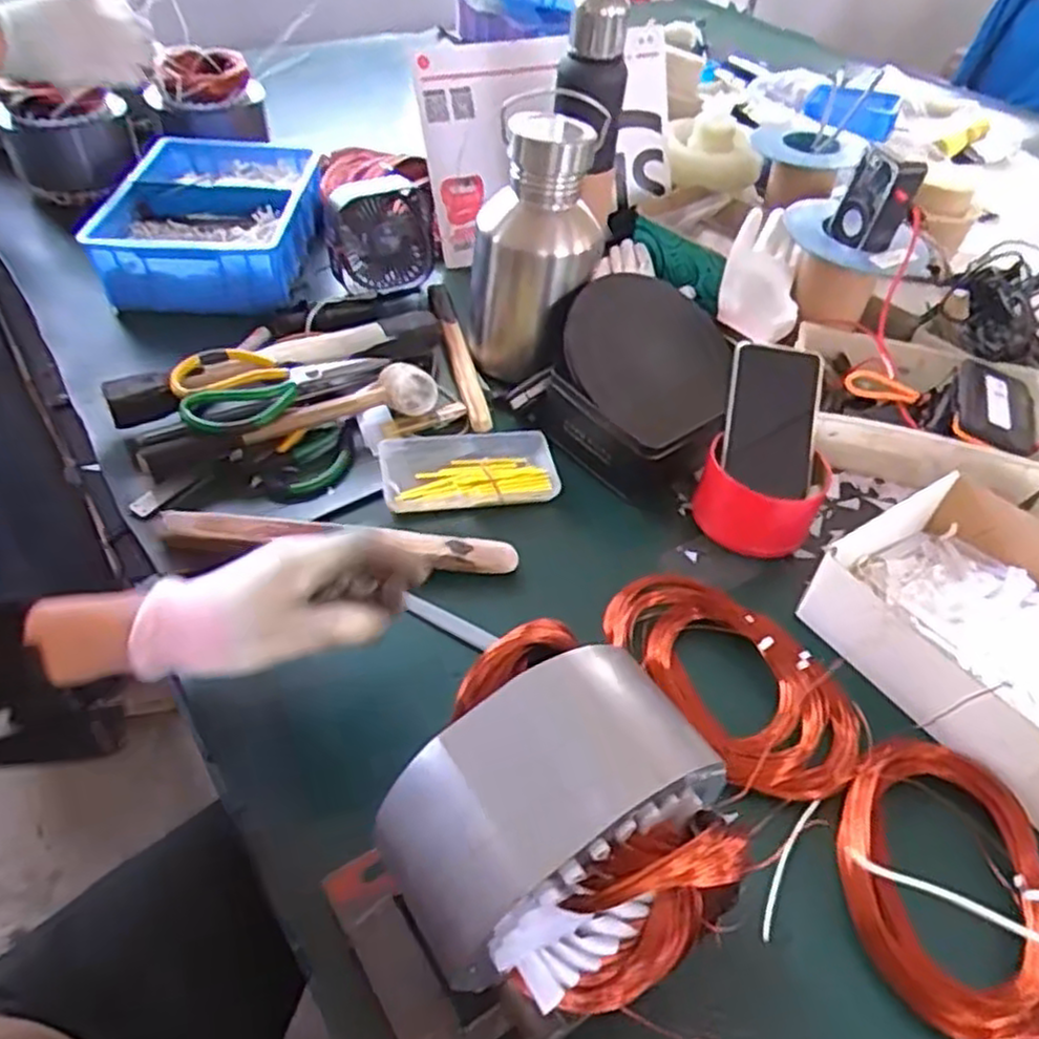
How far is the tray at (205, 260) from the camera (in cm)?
91.0
